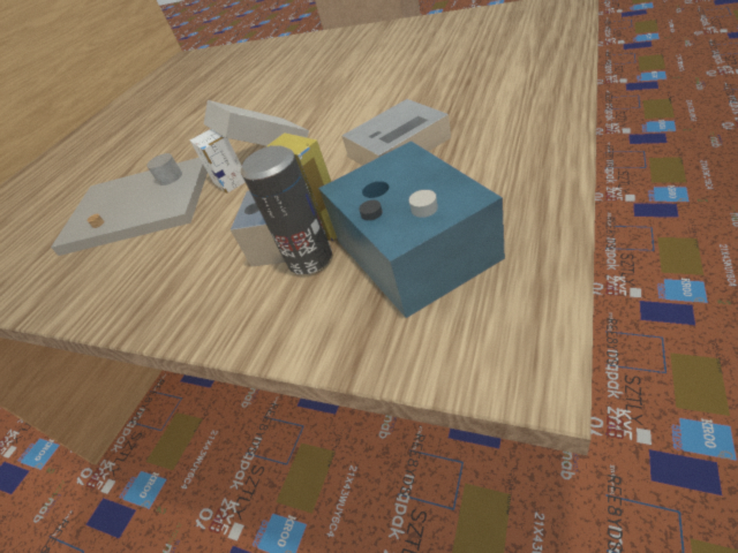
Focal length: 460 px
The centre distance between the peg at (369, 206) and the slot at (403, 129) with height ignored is 8.9 inches.
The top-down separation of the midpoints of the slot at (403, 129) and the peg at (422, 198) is 9.1 inches.
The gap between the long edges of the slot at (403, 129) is 0.9 inches.
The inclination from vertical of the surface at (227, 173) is 0°.
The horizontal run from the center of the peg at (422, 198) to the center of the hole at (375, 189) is 2.5 inches.
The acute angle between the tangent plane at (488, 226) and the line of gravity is 0°.
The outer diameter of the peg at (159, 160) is 1.6 inches.
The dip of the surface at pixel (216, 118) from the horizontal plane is 52°.
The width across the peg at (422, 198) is 0.9 inches.
